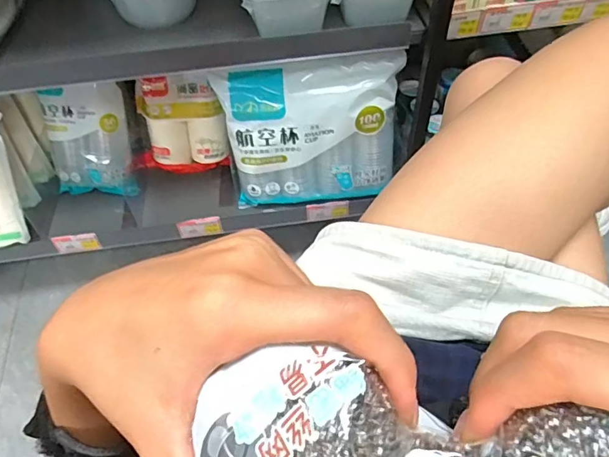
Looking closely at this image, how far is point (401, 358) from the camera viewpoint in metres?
0.144

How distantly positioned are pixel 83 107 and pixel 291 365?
0.777 meters

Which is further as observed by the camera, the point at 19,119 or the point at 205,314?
the point at 19,119

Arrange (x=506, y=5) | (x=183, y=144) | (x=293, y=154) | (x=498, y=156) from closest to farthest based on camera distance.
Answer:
1. (x=498, y=156)
2. (x=506, y=5)
3. (x=293, y=154)
4. (x=183, y=144)

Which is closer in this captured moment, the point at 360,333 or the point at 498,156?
the point at 360,333

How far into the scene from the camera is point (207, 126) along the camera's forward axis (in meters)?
0.866

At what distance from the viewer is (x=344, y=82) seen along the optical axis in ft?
2.390

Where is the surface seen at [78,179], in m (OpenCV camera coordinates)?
(-0.402, -0.086, 0.870)

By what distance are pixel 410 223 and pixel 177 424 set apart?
0.280m

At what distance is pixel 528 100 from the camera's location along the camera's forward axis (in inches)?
14.77

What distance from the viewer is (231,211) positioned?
0.861 meters

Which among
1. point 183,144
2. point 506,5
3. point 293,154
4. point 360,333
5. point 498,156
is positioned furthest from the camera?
point 183,144

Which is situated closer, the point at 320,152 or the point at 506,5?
the point at 506,5

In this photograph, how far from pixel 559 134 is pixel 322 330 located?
30.6 centimetres

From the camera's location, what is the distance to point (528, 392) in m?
0.133

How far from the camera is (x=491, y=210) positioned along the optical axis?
1.222ft

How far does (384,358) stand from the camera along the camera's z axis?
142mm

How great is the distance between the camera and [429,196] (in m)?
0.389

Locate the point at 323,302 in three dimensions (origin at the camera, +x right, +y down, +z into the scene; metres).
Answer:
(0.005, 0.021, 0.139)

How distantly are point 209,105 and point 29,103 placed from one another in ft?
0.980

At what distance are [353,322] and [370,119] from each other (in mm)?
645

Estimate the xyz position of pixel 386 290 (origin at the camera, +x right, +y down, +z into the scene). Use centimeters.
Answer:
(6.3, 4.7, 38.1)

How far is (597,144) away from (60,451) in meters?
0.390
